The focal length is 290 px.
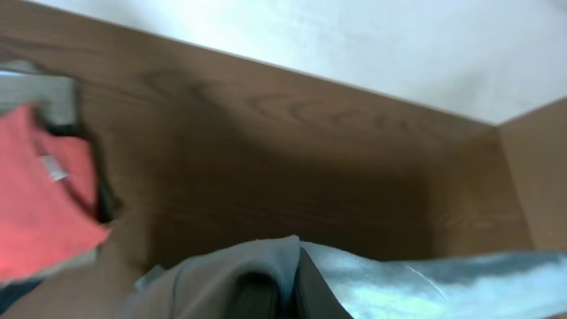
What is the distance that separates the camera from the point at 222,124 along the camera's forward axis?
541 millimetres

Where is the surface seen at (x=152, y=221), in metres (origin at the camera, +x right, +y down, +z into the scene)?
(-0.203, 0.095, 0.438)

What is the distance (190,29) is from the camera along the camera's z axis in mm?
533

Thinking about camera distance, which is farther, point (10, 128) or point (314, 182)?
point (314, 182)

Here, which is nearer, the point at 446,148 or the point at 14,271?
the point at 14,271

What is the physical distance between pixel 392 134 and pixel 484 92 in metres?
0.296

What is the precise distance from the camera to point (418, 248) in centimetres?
65.5

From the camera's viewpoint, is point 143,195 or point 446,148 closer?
point 143,195

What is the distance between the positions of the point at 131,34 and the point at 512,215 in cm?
109.7

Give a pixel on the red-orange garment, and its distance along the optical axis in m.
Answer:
[40, 199], 0.300 m

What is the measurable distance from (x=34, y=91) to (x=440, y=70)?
31.26 inches

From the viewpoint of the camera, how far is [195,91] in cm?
53.8

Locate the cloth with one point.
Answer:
(229, 265)

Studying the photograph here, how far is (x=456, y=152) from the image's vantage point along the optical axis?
0.834 m

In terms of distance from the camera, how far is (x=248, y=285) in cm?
6.7

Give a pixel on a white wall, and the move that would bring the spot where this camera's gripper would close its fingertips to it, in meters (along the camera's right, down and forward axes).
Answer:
[355,44], offset (0.146, -0.272, 0.498)

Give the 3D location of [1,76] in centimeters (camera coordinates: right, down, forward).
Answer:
(-40.0, -11.7, 40.2)

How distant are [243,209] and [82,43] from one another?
0.388 meters

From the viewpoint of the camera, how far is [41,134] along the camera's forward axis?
0.334 m

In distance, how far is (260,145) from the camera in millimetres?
561
